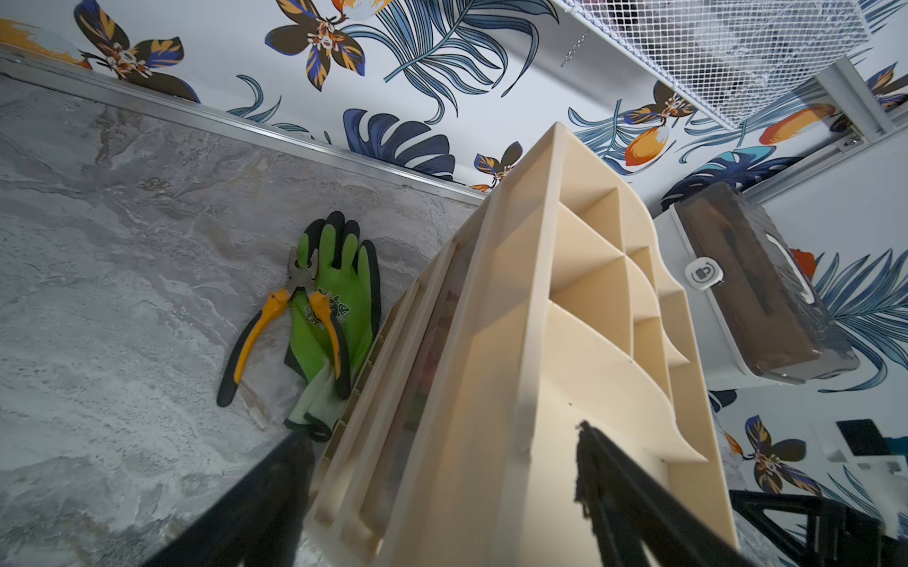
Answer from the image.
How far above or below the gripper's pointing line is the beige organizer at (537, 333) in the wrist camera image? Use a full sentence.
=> The vertical component of the beige organizer's offset from the gripper axis, in the wrist image, is 2.7 centimetres up.
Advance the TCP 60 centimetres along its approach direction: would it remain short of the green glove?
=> no
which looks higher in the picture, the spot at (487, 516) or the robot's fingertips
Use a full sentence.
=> In the picture, the robot's fingertips appear higher than the spot at (487, 516).
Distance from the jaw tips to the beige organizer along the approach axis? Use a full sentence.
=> The fingertips would come level with the beige organizer after a forward move of 1.7 centimetres.
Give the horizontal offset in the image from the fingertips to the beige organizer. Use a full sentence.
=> Compared with the fingertips, the beige organizer sits off to the side by 2.8 centimetres right.
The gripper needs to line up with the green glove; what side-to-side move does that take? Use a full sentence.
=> The side offset from the fingertips to the green glove works out to 11.7 centimetres left.
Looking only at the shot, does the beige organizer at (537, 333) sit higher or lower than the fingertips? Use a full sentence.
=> In the shot, the beige organizer at (537, 333) appears higher than the fingertips.
